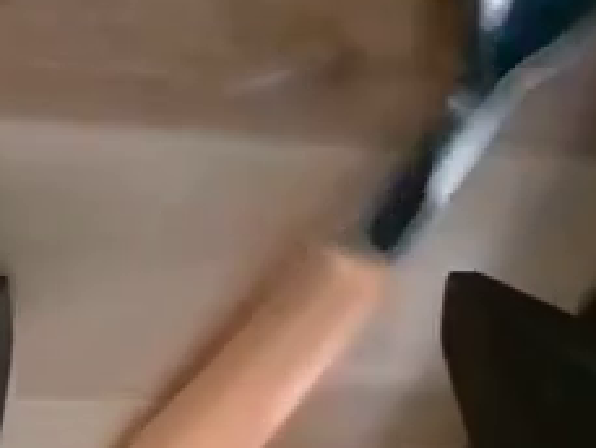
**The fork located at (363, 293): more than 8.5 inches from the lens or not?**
no

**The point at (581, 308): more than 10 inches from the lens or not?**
no

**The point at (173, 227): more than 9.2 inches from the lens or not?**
no

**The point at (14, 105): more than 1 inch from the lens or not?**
yes

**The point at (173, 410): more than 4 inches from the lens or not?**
yes

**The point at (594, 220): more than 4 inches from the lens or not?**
yes

